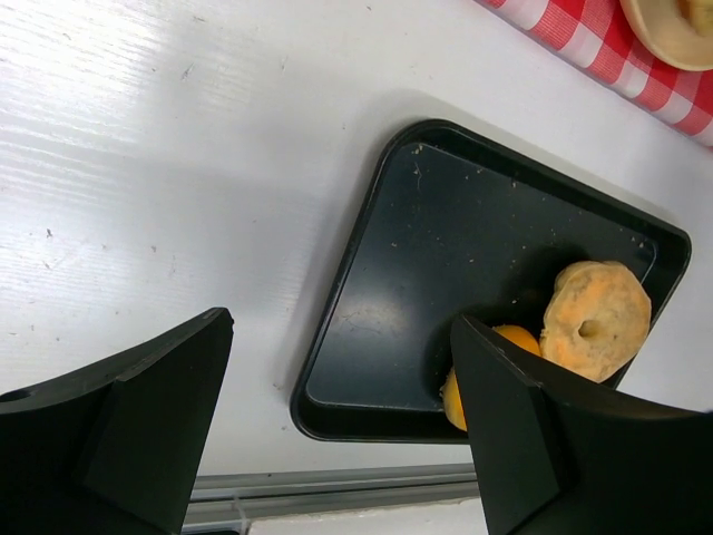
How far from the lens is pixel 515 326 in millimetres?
362

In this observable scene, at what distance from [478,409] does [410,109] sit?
0.208m

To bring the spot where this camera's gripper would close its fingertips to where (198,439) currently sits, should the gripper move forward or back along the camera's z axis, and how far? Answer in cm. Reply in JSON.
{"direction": "back", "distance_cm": 2.8}

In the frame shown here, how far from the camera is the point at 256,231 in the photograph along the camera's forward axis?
0.267 m

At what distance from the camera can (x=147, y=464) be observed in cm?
9.1

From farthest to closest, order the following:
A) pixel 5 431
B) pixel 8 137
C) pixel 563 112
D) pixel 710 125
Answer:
pixel 710 125 → pixel 563 112 → pixel 8 137 → pixel 5 431

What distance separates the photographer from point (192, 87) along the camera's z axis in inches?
8.82

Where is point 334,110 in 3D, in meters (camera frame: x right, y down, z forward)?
(-0.013, -0.094, 0.255)

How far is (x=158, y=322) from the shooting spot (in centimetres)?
26.6

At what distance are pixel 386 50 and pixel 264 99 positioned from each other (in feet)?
0.252

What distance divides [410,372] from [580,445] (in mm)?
302

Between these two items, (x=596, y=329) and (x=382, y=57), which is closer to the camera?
(x=382, y=57)

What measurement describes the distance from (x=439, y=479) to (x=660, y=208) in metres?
0.333

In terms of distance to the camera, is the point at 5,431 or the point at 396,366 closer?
the point at 5,431

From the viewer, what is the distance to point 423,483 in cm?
43.3

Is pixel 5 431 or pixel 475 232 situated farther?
pixel 475 232

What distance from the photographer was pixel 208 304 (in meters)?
0.273

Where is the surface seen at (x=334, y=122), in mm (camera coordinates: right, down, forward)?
(-13, -88, 258)

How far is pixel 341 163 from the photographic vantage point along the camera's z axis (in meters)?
0.269

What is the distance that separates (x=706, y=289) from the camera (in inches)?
18.85

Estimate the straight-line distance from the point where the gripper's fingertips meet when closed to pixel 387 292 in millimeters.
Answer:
173

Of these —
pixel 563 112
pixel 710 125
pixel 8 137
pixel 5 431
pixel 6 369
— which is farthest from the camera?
pixel 710 125

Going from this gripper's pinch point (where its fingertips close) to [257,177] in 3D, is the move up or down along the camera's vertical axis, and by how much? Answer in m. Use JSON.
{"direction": "up", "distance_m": 0.071}

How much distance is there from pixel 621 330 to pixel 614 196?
11.3 centimetres

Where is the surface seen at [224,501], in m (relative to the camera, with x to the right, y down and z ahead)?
(-0.108, 0.187, 0.354)

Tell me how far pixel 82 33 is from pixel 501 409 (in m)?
0.235

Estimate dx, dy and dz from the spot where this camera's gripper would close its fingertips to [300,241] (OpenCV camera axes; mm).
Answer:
(-30, -36, 130)
